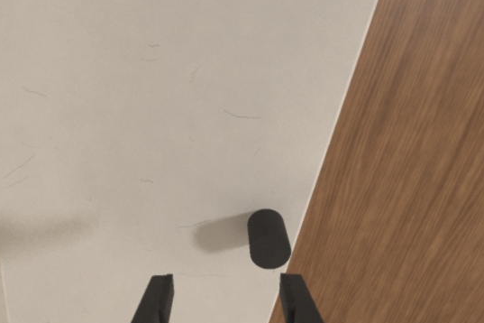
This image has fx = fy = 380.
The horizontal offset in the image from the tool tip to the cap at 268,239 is 0.020 m right.
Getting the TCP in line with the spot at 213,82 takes 0.006 m left and 0.051 m up.
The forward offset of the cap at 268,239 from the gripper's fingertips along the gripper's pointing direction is 0.056 m.
